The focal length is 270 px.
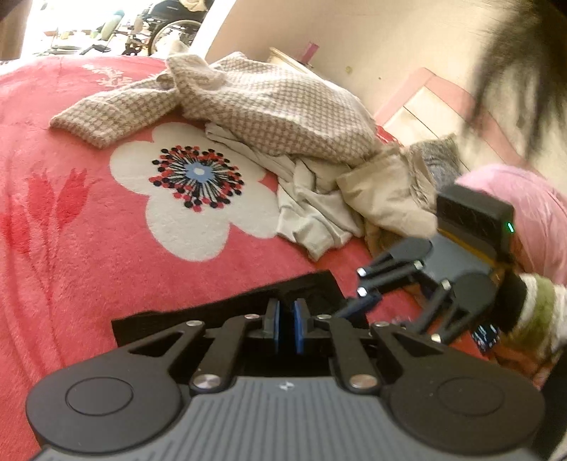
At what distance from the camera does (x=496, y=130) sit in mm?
907

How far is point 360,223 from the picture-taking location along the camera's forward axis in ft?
1.374

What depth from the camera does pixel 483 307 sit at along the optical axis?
160 mm

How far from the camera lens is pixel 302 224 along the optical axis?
1.087 ft

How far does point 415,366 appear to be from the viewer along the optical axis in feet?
0.200

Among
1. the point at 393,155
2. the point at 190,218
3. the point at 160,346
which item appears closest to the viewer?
the point at 160,346

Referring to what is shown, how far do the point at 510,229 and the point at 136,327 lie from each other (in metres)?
0.320

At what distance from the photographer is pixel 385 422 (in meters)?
0.044

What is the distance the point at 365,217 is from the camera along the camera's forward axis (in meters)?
0.399

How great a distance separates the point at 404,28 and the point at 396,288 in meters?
1.714

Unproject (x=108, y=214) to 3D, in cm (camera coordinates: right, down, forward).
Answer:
(-17.0, -2.4, 20.6)

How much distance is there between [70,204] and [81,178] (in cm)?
4.0

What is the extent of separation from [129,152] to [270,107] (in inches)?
9.54

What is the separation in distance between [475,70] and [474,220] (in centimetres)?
138.9

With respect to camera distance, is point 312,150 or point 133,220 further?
point 312,150

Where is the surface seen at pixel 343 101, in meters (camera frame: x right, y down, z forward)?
(0.115, -0.286, 0.482)

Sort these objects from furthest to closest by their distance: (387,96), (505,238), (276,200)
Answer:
(387,96), (276,200), (505,238)

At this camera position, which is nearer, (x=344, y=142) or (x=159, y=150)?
(x=159, y=150)

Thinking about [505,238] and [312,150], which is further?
[312,150]

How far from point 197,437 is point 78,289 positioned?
0.179 meters

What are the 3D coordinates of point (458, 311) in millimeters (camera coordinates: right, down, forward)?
(135, 57, 170)

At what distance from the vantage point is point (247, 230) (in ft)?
0.960

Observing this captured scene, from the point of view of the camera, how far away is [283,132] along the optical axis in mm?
387
